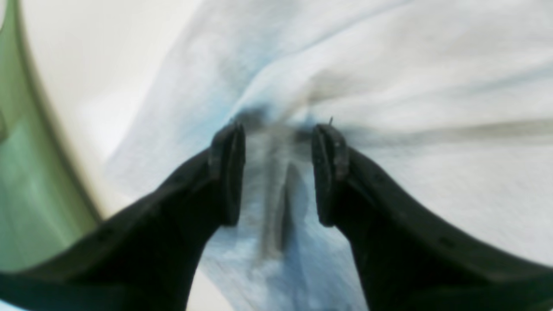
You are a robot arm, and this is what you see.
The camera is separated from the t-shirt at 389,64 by 0.146 m.
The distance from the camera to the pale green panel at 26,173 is 0.209 m.
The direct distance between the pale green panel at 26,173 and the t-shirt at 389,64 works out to 0.315 m.
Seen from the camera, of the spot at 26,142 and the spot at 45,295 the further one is the spot at 26,142.
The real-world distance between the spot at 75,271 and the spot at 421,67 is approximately 0.179 m.
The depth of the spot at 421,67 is 0.144 m.
